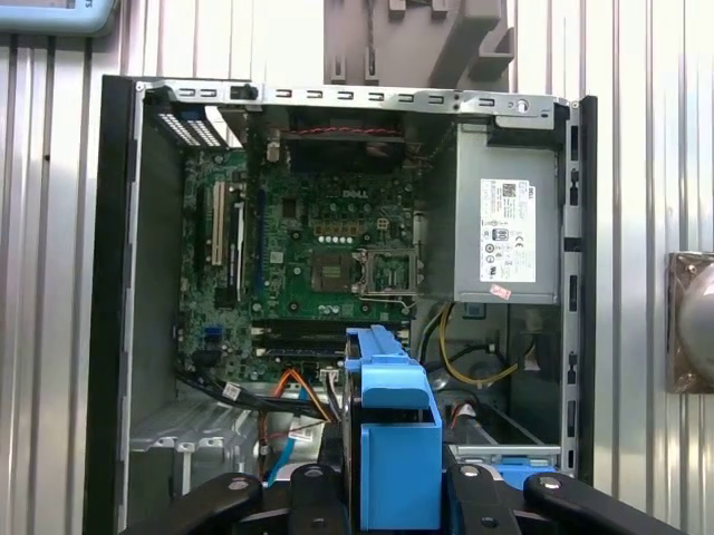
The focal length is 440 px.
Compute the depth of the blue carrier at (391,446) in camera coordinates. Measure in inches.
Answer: 4.4 in.
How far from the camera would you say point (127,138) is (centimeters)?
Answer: 31.2 cm.
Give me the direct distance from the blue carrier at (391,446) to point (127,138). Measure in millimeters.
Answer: 298 mm.
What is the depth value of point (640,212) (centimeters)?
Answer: 50.0 cm.
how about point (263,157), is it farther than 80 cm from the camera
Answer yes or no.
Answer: No.
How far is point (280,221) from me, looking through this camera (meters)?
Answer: 0.469 m.
